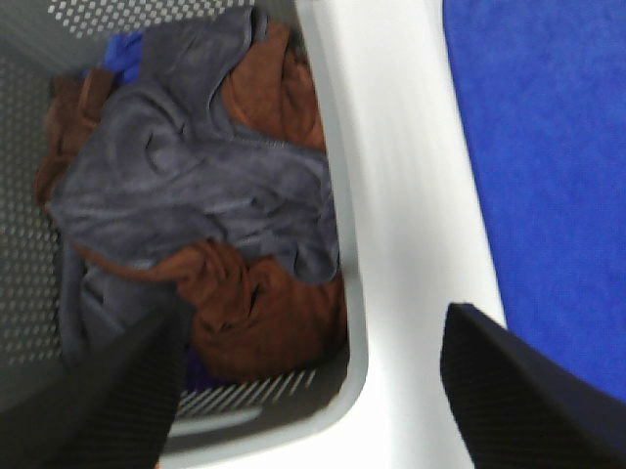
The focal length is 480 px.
The distance between the lens and the surface at <498, 163> is 449 millimeters.
Of the surface at <22, 426> and the towel at <539, 148>, the more remote from the camera is the towel at <539, 148>.
Looking through the camera, the surface at <34, 346> is about 370 millimeters away.
